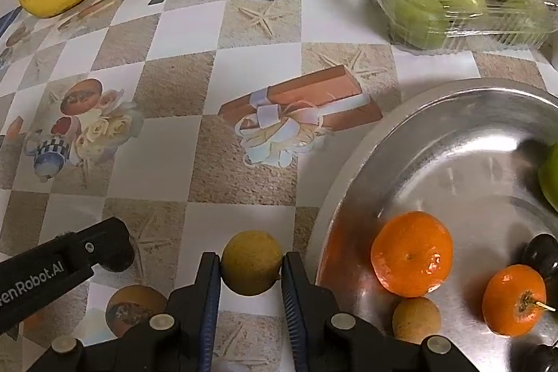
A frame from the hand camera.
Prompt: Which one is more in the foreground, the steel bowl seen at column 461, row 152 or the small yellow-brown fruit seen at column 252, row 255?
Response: the small yellow-brown fruit

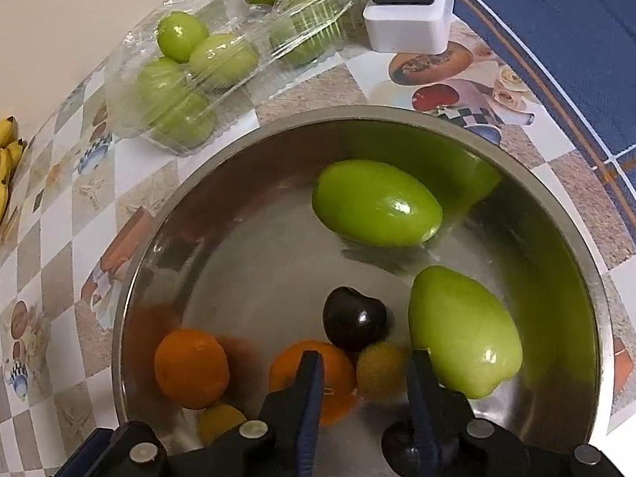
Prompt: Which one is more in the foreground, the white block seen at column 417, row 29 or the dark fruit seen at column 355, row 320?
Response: the dark fruit

